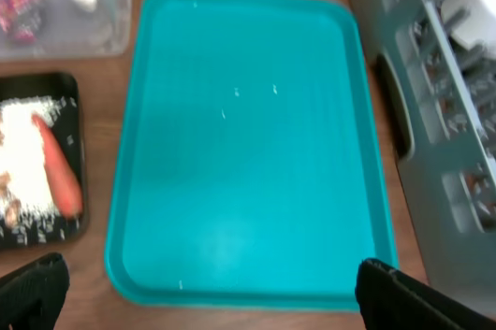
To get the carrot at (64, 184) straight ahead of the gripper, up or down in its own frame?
In gripper coordinates, the vertical direction toward the carrot at (64, 184) is down.

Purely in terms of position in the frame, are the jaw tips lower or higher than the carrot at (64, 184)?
The jaw tips are lower in the frame.

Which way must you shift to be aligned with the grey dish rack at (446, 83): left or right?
In this image, the grey dish rack at (446, 83) sits on the gripper's right.

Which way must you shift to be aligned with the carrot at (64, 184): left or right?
In this image, the carrot at (64, 184) sits on the gripper's left.

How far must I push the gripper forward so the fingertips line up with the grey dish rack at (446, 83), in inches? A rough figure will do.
Only counting the approach direction, the grey dish rack at (446, 83) is forward of the fingertip plane by 10 inches.

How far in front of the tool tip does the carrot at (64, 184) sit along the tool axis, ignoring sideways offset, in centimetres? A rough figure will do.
Projected onto the approach axis, the distance from the fingertips to the carrot at (64, 184) comes to 19 centimetres.

